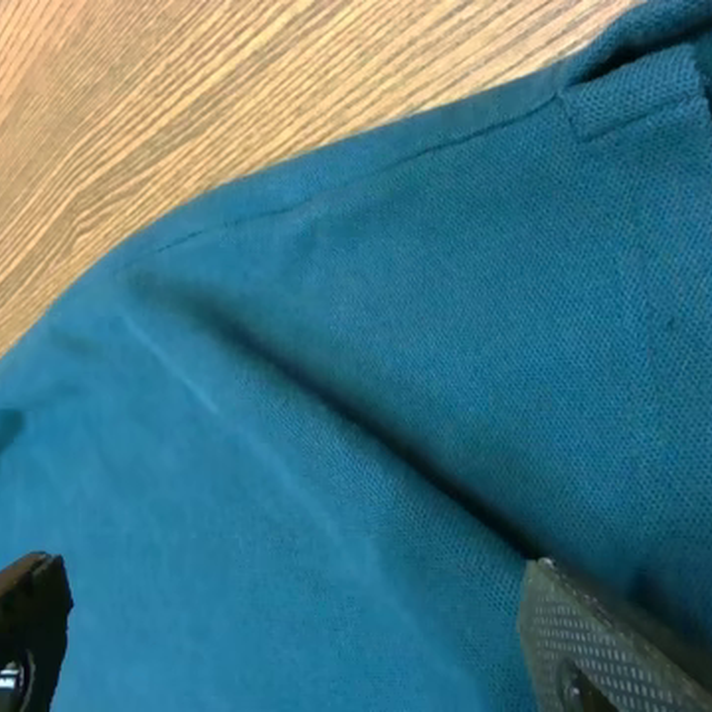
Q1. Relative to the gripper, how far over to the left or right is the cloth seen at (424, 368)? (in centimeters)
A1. 3.4 cm right to line up with the cloth seen at (424, 368).

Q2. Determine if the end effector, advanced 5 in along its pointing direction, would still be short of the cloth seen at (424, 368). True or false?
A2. False.

